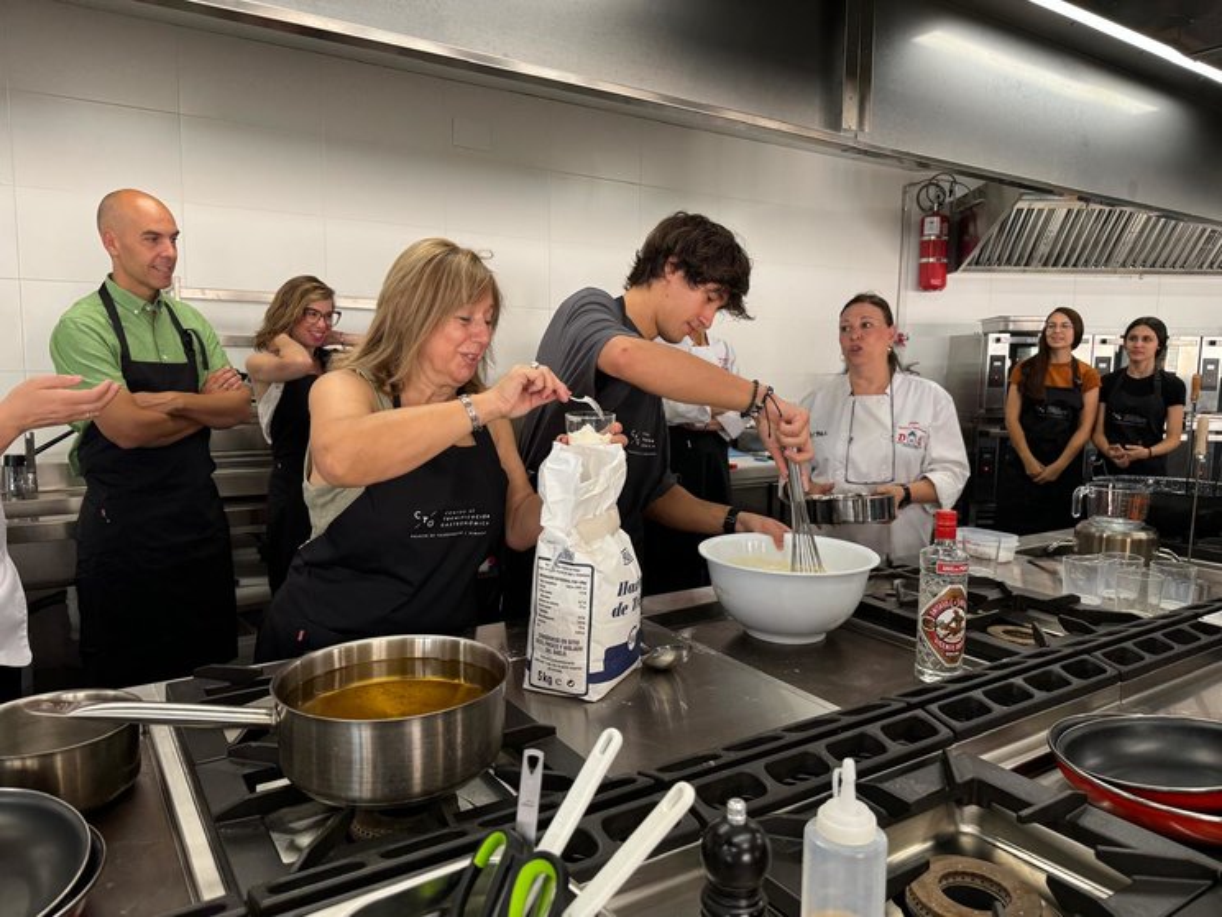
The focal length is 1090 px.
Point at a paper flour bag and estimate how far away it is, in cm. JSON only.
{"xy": [582, 577], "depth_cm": 150.4}
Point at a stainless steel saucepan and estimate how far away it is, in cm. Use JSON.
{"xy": [362, 718], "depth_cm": 123.8}
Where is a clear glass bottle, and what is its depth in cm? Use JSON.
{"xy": [941, 602], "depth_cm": 162.6}
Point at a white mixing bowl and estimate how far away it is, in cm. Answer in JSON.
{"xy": [787, 589], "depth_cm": 172.4}
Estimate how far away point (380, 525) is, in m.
1.84
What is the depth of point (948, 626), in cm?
162.9
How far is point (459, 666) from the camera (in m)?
1.41
